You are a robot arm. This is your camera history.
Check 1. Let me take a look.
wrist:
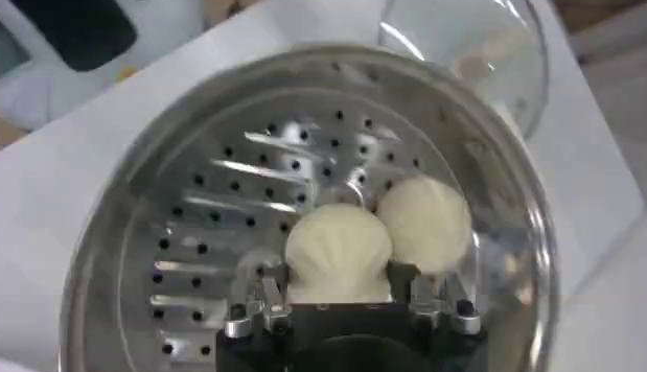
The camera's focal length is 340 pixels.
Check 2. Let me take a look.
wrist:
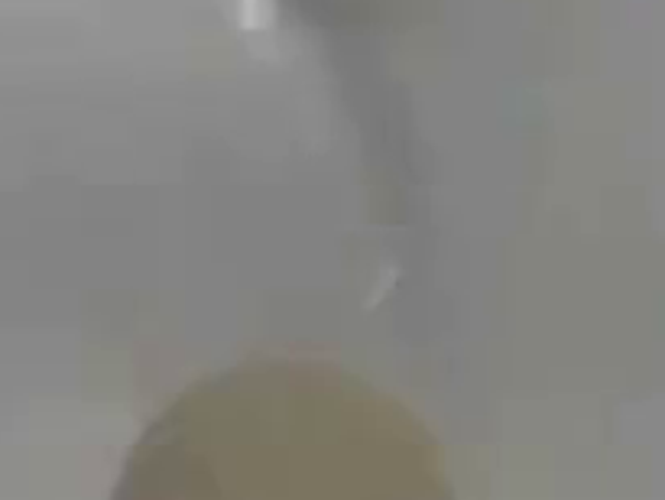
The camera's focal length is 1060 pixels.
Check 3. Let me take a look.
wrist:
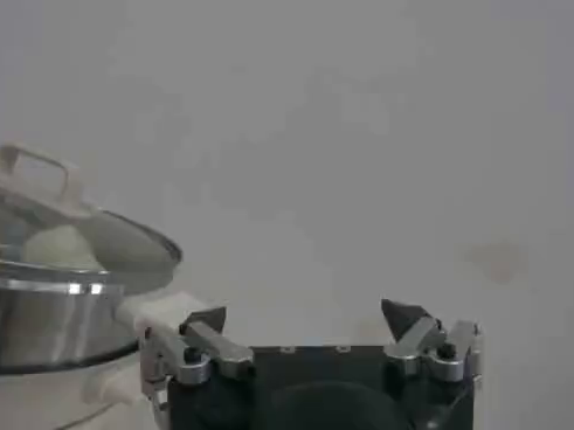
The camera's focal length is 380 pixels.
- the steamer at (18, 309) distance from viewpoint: 23.7 cm
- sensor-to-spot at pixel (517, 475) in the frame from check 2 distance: 40.3 cm
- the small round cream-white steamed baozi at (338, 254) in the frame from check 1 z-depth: 19.3 cm
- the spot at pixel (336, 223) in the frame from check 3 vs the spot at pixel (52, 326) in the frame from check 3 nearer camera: the spot at pixel (52, 326) in the frame from check 3
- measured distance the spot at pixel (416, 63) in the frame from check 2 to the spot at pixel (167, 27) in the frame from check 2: 9.9 cm
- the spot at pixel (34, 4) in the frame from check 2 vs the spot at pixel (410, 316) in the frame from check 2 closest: the spot at pixel (34, 4) in the frame from check 2
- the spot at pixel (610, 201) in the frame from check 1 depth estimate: 56.7 cm
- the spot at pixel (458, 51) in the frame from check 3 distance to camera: 60.0 cm
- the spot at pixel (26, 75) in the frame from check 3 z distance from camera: 75.4 cm
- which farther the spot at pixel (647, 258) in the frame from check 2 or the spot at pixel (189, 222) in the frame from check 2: the spot at pixel (647, 258) in the frame from check 2
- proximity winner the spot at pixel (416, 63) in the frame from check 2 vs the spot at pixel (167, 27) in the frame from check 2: the spot at pixel (167, 27) in the frame from check 2
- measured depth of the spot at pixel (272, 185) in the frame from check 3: 68.0 cm
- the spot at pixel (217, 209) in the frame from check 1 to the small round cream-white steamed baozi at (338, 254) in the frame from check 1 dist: 9.1 cm
